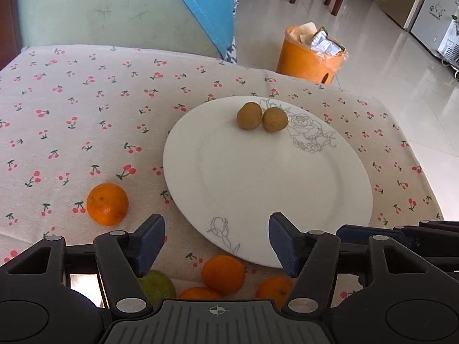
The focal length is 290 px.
Moving a pointer rightward across the image, is the brown fruit at 249,117 reached after the orange at 107,200?
Answer: Yes
Which way would a fan aimed from the brown fruit at 249,117 at the orange at 107,200 push the air, left or right as seen by the camera?
Answer: Left
If an ultrasonic sensor beside the lens pinged both, which echo would return last: the brown fruit at 249,117 or the orange at 107,200?
Answer: The brown fruit
